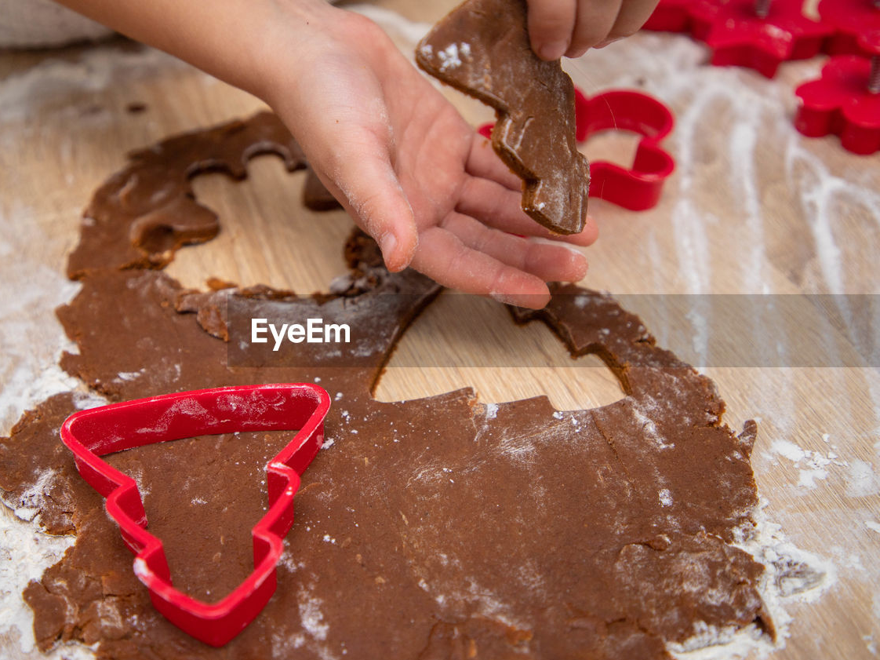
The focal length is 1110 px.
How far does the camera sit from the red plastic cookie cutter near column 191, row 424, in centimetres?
34.8

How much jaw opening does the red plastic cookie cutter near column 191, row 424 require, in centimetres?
7.5

